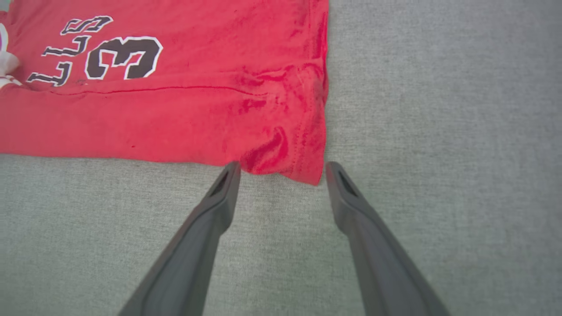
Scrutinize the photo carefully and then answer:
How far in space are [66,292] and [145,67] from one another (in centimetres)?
19.0

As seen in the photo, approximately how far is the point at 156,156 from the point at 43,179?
0.116 metres

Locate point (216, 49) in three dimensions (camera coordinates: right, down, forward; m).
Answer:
(-0.052, -0.087, 0.176)

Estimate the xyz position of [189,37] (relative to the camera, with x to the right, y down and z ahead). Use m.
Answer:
(-0.078, -0.102, 0.185)

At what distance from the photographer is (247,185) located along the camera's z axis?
14.7 centimetres

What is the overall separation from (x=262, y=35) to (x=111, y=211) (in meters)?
0.180

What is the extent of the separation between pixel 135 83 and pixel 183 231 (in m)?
0.161

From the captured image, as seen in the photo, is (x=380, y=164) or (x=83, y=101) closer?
(x=380, y=164)

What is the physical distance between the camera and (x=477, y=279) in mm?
119

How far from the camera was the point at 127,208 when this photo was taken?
158mm

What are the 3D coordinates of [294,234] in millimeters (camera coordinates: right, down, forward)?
(10, 51, 138)

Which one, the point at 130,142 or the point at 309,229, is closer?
the point at 309,229

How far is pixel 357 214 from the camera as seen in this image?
0.076 metres

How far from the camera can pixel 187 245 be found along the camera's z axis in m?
0.066

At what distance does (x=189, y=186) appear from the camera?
154 millimetres

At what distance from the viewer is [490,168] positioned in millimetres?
130

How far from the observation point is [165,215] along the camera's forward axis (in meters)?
0.152

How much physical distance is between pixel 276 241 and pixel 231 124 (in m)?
0.084

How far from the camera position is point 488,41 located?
6.04 inches

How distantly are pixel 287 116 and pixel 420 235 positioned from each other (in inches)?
4.33

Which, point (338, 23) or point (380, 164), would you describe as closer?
point (380, 164)
